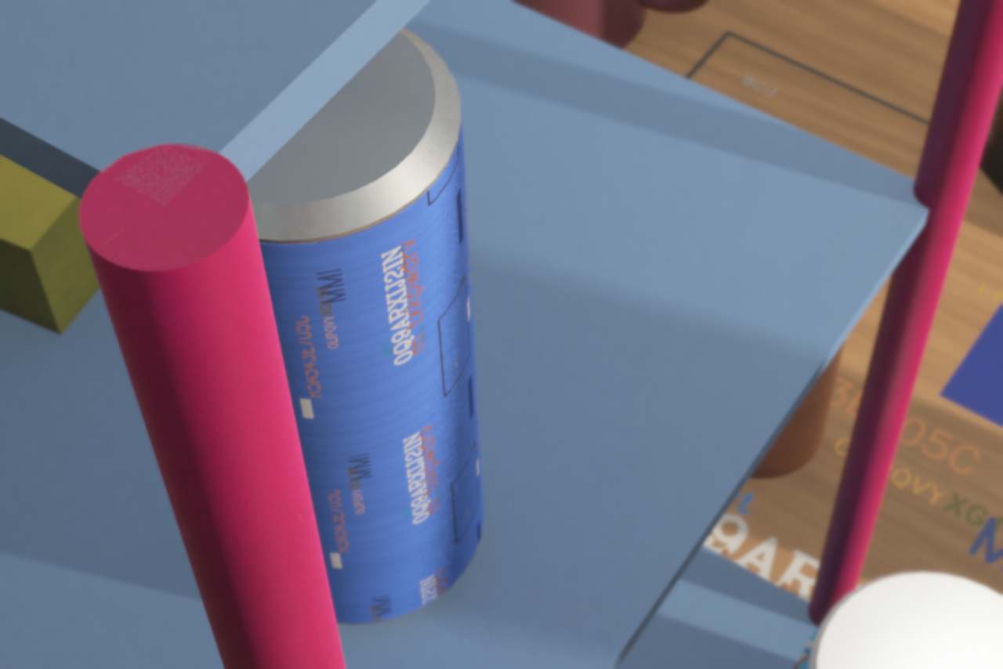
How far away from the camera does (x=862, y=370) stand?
697 millimetres

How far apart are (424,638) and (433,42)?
0.600 ft

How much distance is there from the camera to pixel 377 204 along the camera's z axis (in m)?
0.272

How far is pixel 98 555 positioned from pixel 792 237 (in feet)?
0.608

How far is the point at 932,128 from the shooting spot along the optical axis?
1.395 feet

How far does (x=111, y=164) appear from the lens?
0.149 metres

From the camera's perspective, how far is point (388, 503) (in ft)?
1.097

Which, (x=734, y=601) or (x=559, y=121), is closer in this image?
(x=559, y=121)

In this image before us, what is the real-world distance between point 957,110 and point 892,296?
0.075 metres

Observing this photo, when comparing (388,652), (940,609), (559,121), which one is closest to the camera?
(388,652)

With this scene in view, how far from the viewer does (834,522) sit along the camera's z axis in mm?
571

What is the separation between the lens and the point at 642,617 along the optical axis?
0.374 meters

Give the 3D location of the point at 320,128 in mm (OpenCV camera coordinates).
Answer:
(-29, -33, 278)

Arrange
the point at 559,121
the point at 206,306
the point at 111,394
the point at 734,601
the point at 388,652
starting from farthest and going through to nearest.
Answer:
the point at 734,601 → the point at 559,121 → the point at 111,394 → the point at 388,652 → the point at 206,306

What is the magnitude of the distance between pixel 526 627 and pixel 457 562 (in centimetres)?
2.1

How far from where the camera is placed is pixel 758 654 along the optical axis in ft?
2.022

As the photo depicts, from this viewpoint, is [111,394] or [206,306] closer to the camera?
[206,306]

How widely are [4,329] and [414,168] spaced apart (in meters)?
0.186

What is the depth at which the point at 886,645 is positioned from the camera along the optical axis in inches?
20.23

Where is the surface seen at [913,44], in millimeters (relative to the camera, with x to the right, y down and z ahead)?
(191, -135, 809)

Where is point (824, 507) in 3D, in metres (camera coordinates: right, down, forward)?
(0.122, 0.065, 0.659)

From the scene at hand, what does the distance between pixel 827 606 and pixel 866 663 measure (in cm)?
9.8
